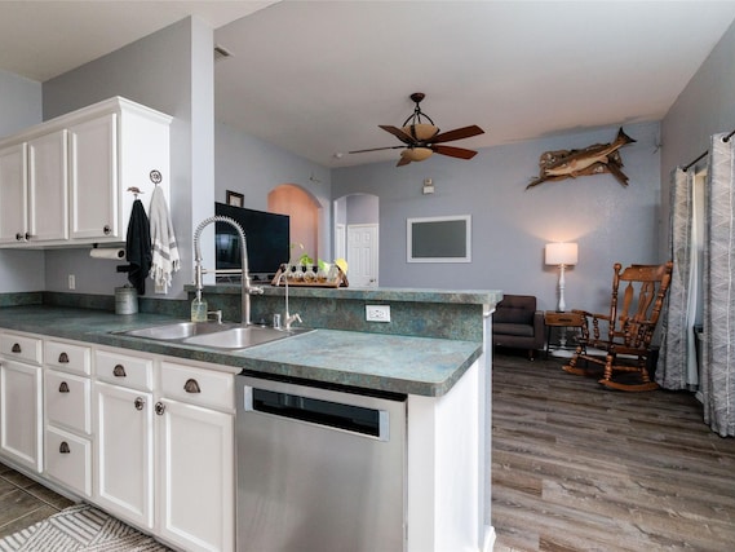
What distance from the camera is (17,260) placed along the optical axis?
2.80 meters

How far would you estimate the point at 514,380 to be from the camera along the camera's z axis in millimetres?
4017

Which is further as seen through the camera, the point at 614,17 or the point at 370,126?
the point at 370,126

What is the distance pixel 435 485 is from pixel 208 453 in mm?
818

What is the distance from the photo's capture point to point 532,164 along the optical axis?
5.38 m

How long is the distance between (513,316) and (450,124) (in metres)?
2.57

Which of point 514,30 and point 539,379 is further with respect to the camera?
point 539,379

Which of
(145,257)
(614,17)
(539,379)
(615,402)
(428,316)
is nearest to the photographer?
(428,316)

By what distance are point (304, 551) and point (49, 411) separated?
1543 millimetres

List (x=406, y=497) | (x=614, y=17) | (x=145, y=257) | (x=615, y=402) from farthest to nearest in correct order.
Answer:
(x=615, y=402)
(x=614, y=17)
(x=145, y=257)
(x=406, y=497)

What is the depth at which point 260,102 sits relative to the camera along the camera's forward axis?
3933mm

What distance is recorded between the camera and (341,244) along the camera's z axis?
688 centimetres

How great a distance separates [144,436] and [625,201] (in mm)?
5632

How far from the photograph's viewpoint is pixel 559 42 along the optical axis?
2.99 m

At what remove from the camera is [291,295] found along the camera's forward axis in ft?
5.93

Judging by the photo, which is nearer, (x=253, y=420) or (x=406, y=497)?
(x=406, y=497)

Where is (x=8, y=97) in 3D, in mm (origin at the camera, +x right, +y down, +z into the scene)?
(-2710, -1345, 2734)

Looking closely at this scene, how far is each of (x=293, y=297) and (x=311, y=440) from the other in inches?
33.5

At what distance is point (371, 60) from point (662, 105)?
3.34m

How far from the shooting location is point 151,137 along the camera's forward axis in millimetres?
2174

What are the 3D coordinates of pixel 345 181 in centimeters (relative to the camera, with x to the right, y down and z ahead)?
(-39, -163, 654)

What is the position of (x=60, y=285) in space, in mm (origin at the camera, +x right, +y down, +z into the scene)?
(-2409, 70, 2859)

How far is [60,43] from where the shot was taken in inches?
94.2
